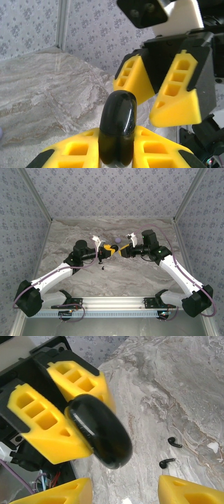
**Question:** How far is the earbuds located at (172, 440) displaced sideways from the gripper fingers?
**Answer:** Right: 10.2 cm.

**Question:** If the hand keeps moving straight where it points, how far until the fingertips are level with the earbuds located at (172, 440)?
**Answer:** Approx. 24.0 cm.

